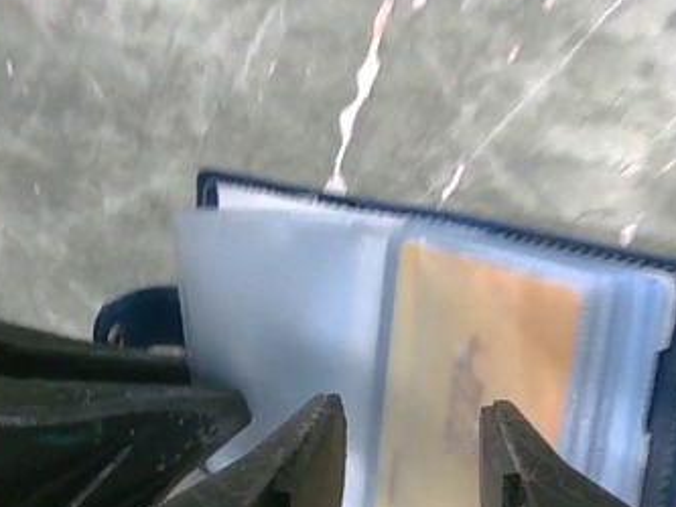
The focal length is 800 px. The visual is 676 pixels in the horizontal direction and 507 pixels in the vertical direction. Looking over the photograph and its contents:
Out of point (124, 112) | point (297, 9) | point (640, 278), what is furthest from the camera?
point (124, 112)

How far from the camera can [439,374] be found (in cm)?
20.9

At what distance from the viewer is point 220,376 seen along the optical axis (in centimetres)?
24.4

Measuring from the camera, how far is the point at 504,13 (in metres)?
0.196

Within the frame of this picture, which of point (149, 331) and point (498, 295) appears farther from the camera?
point (149, 331)

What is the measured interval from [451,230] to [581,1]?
63 millimetres

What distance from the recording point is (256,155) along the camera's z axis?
0.249m

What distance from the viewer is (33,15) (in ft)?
0.993

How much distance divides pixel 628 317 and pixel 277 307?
10.1 centimetres

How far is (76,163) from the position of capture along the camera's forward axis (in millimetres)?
299

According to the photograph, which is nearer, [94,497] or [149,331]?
[94,497]

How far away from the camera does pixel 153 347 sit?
0.244 m

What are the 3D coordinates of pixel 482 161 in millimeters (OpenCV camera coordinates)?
(37, -24, 204)

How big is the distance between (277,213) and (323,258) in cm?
2.2

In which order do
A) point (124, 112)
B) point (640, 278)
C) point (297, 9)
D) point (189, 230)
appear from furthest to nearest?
point (124, 112), point (189, 230), point (297, 9), point (640, 278)

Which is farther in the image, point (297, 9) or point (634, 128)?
point (297, 9)

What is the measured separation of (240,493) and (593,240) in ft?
0.398

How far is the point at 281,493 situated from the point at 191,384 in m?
0.148

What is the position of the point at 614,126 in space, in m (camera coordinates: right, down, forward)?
(0.064, -0.030, 0.183)

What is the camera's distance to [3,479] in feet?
0.634

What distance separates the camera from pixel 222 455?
251 mm

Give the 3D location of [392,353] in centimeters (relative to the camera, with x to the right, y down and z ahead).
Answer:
(1.5, 2.7, 21.7)

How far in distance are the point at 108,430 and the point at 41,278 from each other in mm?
129
